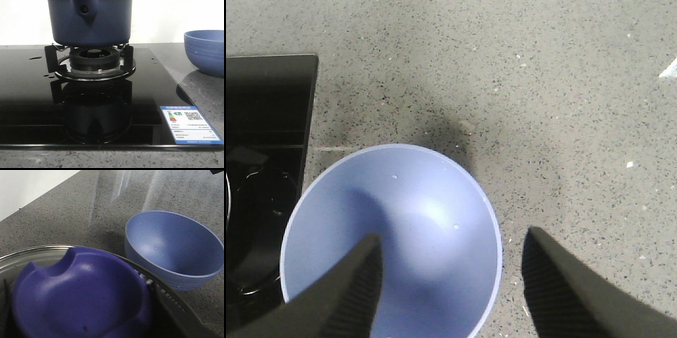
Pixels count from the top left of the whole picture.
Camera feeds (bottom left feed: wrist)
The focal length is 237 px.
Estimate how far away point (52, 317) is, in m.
0.099
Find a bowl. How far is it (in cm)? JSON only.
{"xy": [175, 248], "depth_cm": 41.6}
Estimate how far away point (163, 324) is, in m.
0.099
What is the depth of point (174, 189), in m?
0.623
